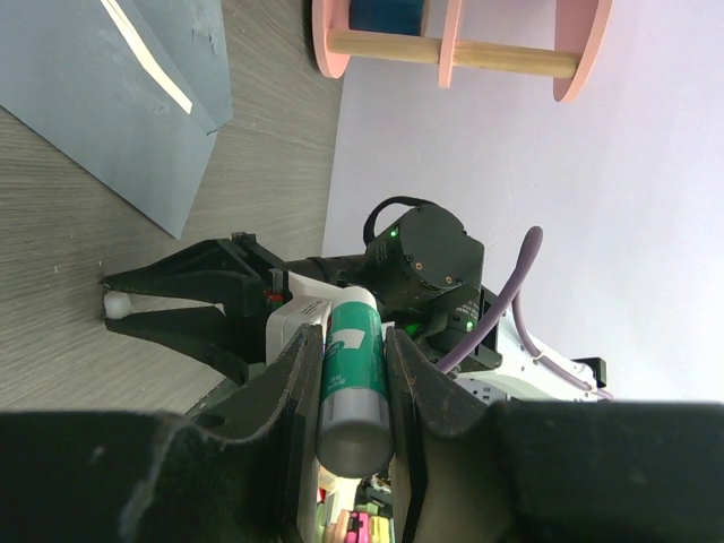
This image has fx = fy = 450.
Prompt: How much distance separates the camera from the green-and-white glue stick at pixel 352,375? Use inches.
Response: Roughly 4.6 in from the viewpoint.

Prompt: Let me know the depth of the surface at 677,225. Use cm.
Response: It's 79.2 cm away.

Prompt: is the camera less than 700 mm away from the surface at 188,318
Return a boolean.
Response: True

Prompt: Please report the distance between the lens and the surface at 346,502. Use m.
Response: Estimated at 1.521 m.

